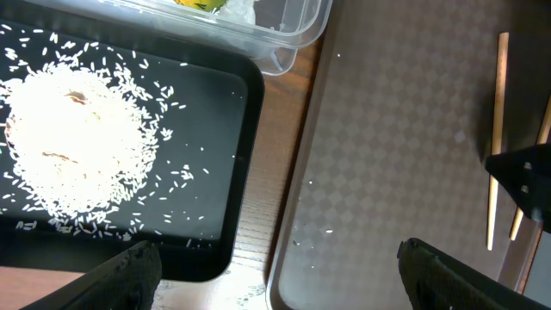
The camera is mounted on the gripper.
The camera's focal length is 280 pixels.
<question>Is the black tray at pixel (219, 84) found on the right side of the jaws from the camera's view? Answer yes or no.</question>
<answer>no</answer>
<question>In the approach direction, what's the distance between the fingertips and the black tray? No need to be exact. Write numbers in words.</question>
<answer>seven inches</answer>
